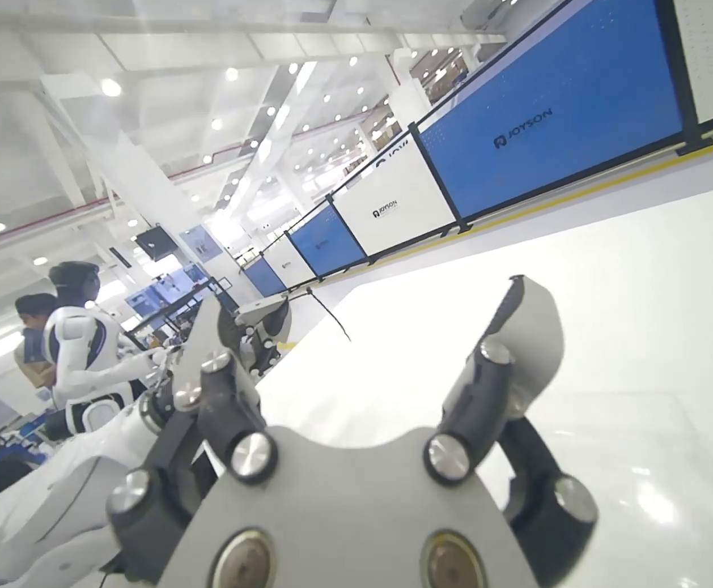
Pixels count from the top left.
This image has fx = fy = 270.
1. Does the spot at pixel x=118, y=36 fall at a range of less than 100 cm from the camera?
no
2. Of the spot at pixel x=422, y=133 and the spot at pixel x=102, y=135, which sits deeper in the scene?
the spot at pixel x=102, y=135
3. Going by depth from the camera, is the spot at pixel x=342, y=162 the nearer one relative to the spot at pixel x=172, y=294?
no
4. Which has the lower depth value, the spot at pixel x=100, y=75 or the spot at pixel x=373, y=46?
the spot at pixel x=100, y=75
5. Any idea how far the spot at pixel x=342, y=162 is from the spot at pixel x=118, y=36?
about 412 cm
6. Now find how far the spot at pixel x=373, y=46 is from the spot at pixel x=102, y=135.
about 517 cm
